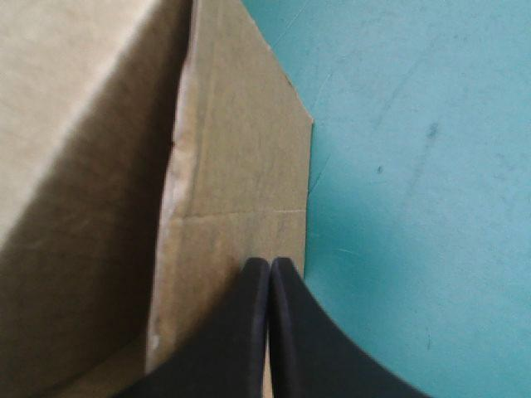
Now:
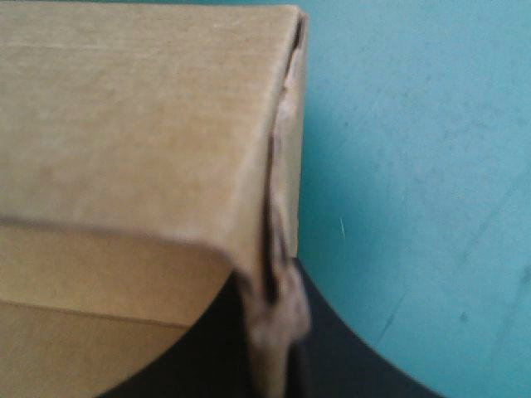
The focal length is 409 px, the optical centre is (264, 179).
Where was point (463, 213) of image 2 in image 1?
[378, 84]
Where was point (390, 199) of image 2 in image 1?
[321, 76]
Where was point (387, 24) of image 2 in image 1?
out of view
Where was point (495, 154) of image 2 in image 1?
[403, 35]
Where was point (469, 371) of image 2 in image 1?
[385, 215]
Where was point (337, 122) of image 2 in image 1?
[280, 18]
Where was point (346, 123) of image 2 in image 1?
[287, 19]
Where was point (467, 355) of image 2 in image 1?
[383, 202]
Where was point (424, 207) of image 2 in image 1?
[348, 81]
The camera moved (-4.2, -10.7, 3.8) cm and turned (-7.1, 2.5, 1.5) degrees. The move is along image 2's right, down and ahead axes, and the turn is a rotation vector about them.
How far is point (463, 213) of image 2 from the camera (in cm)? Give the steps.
Same point in image 1: (378, 84)
Lens distortion: small
With the camera's turn undone = (378, 84) rotated by (7.1, -2.5, -1.5) degrees = (360, 27)
Disparity in y = 27 - 213 = -186 px
Pixels from centre = 27 - 179 = -152 px
Depth = (focal length * move down - pixels from centre * move ahead) / disparity = (409 * (-10.7) - (-152) * 3.8) / (-186) = (-4376.3 - (-577.6)) / (-186) = -3798.7 / (-186) = 20.4 cm
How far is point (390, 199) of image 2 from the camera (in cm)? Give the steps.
Same point in image 1: (321, 76)
Lens distortion: small
With the camera's turn undone = (321, 76) rotated by (7.1, -2.5, -1.5) degrees = (301, 19)
Disparity in y = 19 - 199 = -180 px
Pixels from centre = 19 - 179 = -160 px
Depth = (focal length * move down - pixels from centre * move ahead) / disparity = (409 * (-10.7) - (-160) * 3.8) / (-180) = (-4376.3 - (-608)) / (-180) = -3768.3 / (-180) = 20.9 cm
